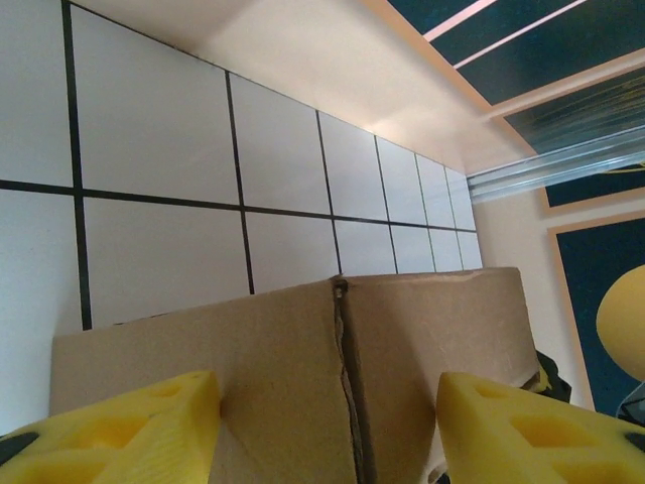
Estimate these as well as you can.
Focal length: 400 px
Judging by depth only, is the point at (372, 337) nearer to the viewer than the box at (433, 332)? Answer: yes
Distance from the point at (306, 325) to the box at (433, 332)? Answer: 3.8 centimeters
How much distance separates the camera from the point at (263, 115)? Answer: 29.7 centimeters
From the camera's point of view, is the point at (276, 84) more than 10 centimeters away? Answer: yes
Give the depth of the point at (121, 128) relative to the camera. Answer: 20.7 centimeters
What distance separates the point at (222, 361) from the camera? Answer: 10.0 centimeters
